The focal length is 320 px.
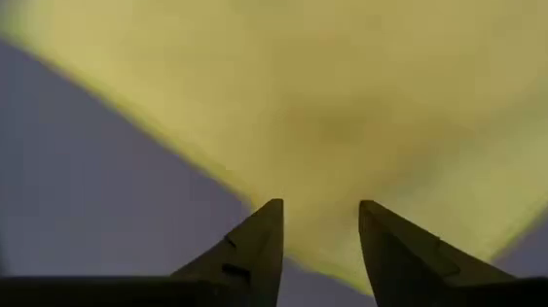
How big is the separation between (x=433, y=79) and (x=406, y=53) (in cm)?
1.6

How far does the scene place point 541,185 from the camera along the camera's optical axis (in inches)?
4.90

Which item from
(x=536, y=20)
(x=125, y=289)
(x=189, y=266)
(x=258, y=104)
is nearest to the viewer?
(x=125, y=289)

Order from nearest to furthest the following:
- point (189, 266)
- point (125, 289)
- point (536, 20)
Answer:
1. point (125, 289)
2. point (189, 266)
3. point (536, 20)

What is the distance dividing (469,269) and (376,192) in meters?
0.092

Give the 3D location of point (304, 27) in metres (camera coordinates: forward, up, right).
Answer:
(0.156, 0.062, 0.015)

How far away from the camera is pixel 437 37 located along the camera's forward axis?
133 millimetres

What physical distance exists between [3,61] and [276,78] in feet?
0.724

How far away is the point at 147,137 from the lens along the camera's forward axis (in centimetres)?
20.1

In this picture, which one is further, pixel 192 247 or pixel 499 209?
pixel 192 247

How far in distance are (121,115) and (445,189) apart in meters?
0.193

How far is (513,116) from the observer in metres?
0.125

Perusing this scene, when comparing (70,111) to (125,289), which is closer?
(125,289)

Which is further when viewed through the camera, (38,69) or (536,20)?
(38,69)

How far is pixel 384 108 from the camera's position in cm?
14.5

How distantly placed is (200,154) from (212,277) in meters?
0.137

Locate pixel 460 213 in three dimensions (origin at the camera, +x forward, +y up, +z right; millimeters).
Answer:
(138, -27, 85)

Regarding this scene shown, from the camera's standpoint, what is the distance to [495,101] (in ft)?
0.415

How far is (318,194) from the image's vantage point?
16.1 cm

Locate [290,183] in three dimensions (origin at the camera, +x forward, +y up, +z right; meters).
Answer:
(0.167, -0.016, 0.009)

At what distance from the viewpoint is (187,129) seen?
189mm

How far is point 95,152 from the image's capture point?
21.9cm

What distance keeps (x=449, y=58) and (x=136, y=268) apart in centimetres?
22.4
